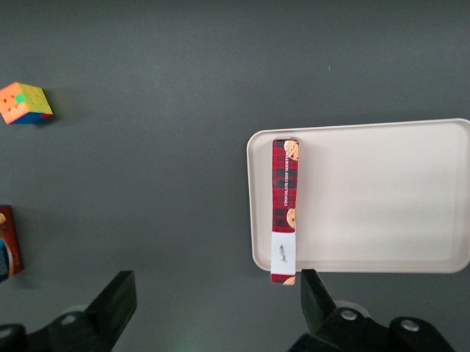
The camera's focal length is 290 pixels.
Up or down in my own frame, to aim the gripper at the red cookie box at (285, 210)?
Down
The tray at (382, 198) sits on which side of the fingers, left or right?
Right
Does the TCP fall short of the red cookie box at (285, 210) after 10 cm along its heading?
Yes
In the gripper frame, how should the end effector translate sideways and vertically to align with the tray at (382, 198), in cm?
Right: 26.4 cm / down: 3.4 cm
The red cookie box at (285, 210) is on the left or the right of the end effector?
Right
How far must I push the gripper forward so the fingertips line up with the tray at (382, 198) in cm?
32.3 cm
